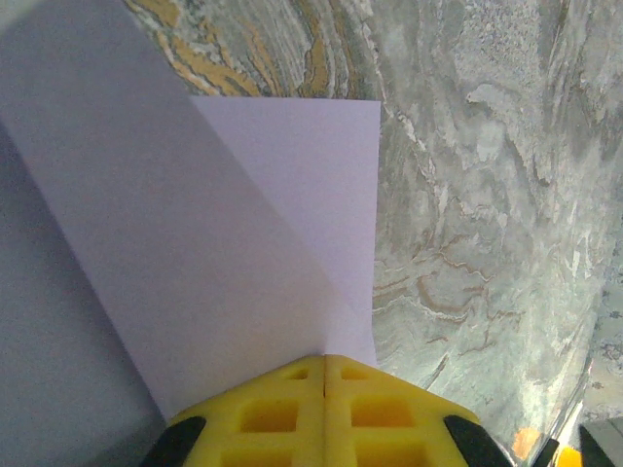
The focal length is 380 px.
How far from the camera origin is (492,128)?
0.458 feet

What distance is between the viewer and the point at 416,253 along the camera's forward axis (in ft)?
0.39

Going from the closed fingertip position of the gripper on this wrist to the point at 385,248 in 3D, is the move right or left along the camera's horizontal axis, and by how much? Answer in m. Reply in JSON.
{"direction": "right", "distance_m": 0.018}

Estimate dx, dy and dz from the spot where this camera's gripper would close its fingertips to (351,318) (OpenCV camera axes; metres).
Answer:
(0.008, -0.013, 0.007)

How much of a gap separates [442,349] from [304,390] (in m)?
0.09

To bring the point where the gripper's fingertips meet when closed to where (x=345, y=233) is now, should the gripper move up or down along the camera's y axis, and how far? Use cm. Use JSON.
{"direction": "up", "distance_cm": 3.5}

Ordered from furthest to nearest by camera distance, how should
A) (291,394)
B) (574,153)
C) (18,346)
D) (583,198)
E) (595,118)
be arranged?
(583,198)
(595,118)
(574,153)
(291,394)
(18,346)

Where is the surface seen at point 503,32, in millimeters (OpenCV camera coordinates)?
(65, -70, 131)

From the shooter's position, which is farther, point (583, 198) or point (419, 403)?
point (583, 198)

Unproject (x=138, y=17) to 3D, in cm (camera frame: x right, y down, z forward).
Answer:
(-2.4, -2.9, 5.1)

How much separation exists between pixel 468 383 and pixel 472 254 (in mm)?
71

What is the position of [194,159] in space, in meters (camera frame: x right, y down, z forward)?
(-0.019, -0.012, 0.061)

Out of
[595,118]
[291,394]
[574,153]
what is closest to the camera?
[291,394]

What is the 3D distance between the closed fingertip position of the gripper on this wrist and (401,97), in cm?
7.3

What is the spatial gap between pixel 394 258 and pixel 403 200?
0.02 m

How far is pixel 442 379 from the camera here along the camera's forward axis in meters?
0.16

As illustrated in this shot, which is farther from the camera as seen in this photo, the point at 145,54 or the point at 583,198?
the point at 583,198

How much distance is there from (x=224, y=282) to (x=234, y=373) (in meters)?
0.02

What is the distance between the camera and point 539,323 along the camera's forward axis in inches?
10.41

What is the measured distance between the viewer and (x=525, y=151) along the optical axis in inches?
6.71

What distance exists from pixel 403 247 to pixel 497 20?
84 millimetres

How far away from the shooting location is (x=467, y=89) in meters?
0.12

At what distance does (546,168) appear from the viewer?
0.20 metres

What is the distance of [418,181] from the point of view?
0.11 metres

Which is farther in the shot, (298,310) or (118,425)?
(298,310)

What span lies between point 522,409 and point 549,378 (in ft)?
0.26

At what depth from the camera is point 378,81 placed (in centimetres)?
8.9
